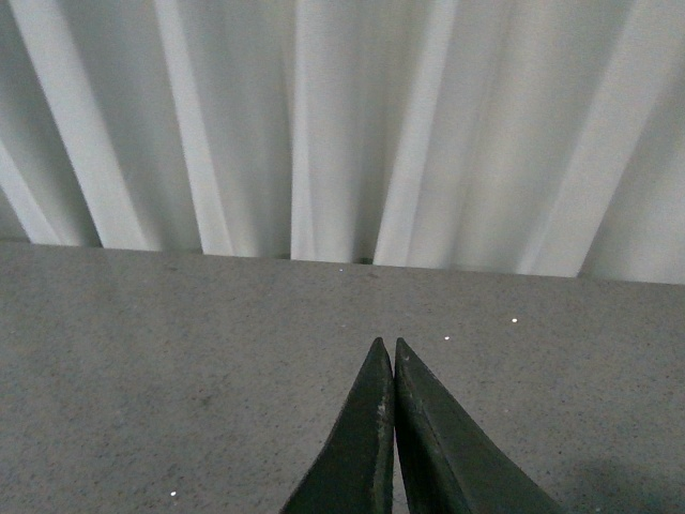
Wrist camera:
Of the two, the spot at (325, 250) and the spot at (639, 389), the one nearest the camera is the spot at (639, 389).
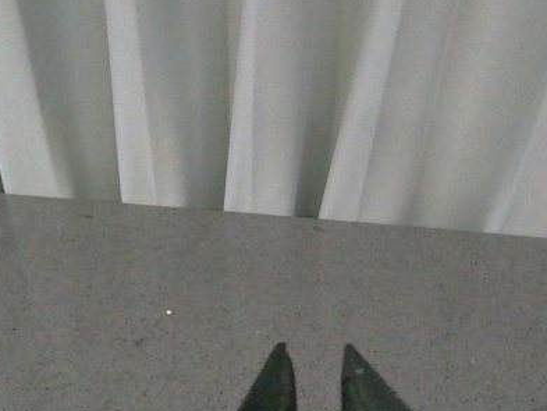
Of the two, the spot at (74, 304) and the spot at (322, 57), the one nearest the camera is the spot at (74, 304).
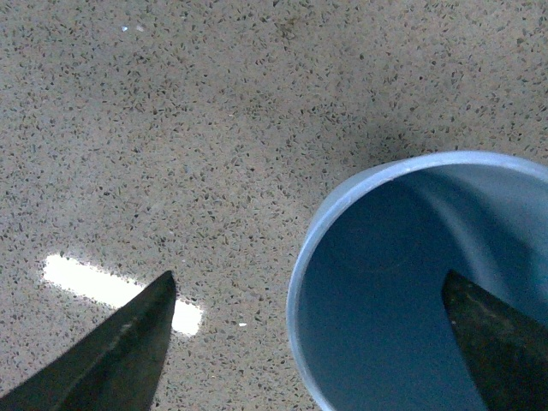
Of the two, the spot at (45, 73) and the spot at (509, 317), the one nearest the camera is the spot at (509, 317).
